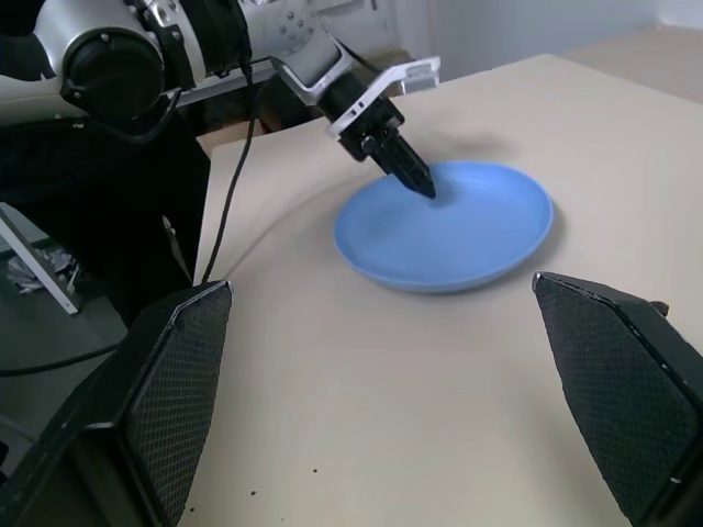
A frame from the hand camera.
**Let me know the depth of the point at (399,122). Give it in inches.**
16.1

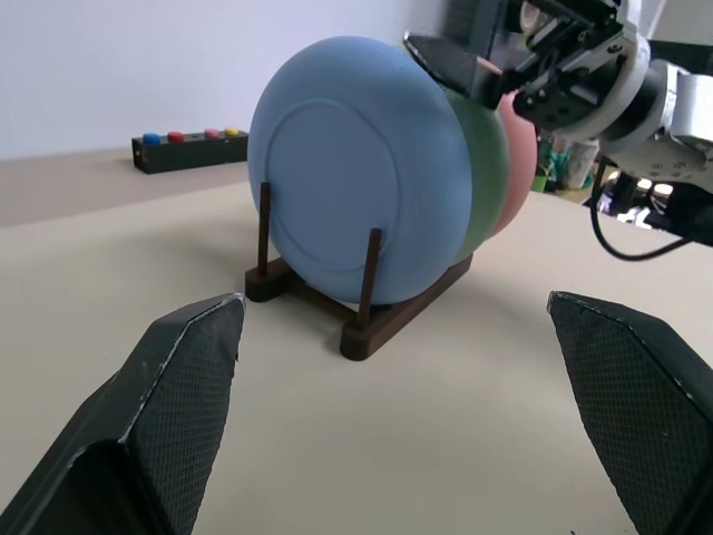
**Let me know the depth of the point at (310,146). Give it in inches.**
11.8

